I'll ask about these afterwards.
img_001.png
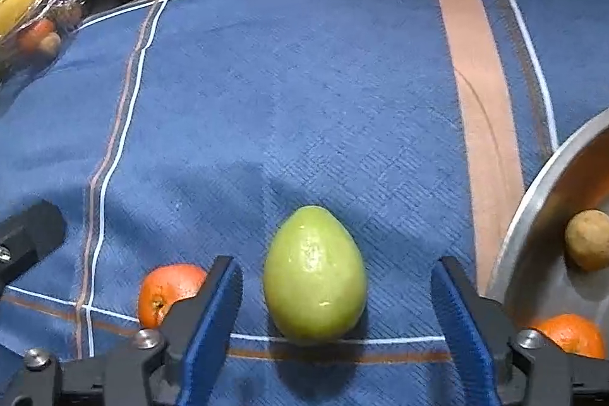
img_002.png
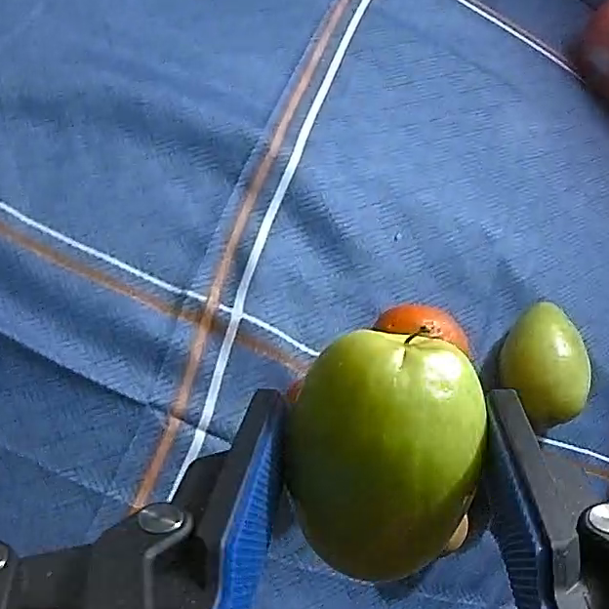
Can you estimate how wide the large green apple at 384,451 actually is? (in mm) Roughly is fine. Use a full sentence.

Side to side, the width of the large green apple at 384,451 is about 36 millimetres.

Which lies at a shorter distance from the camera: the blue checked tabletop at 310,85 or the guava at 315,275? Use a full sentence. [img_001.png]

Between the blue checked tabletop at 310,85 and the guava at 315,275, the one more in the foreground is the guava.

